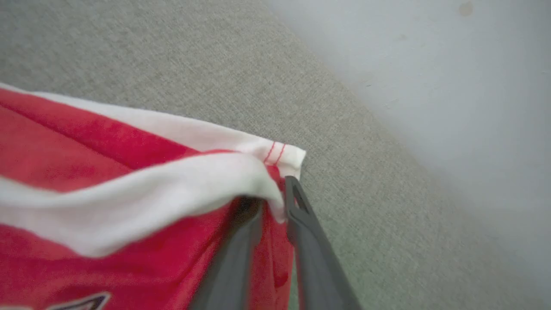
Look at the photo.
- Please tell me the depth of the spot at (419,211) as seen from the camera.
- About 10.4 cm from the camera.
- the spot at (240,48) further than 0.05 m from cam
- Yep.
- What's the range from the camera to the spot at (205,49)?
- 11.1 cm from the camera.
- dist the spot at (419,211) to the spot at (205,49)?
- Roughly 13.7 cm in a straight line.
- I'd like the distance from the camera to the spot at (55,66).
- About 8.7 cm from the camera.
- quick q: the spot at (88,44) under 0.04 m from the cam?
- Nope.
